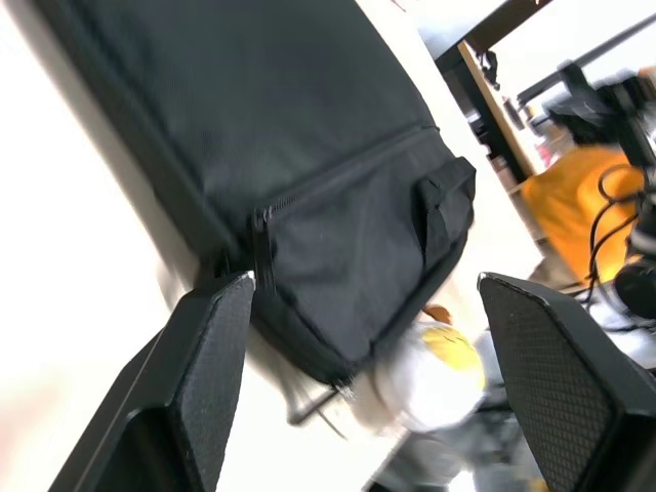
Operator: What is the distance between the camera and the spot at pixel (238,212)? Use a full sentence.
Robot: The picture puts the spot at pixel (238,212) at a depth of 184mm.
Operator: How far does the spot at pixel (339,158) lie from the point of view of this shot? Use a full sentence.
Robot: Relative to the camera, the spot at pixel (339,158) sits at a depth of 248mm.
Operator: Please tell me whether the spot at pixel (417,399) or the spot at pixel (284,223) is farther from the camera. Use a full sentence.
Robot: Of the spot at pixel (417,399) and the spot at pixel (284,223), the more distant from the viewpoint is the spot at pixel (417,399).
